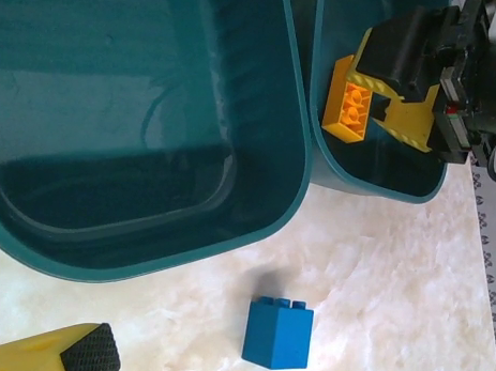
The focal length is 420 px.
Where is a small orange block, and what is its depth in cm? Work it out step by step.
Location: (345, 118)
Opposite edges: (329, 95), (370, 103)
Size in the image = √((370 − 329)² + (103 − 95)²) = 42 px
True size ≈ 3.5 cm
Depth = focal length × true size ÷ size in the image = 420 × 3.5 ÷ 42 = 35.0 cm
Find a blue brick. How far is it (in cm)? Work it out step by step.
Location: (279, 326)
Opposite edges: (273, 369), (283, 298)
Size in the image = √((283 − 273)² + (369 − 298)²) = 72 px
True size ≈ 4.4 cm
Depth = focal length × true size ÷ size in the image = 420 × 4.4 ÷ 72 = 25.7 cm
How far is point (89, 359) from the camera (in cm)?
8.4
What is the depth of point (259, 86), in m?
0.262
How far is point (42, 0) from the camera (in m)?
0.213
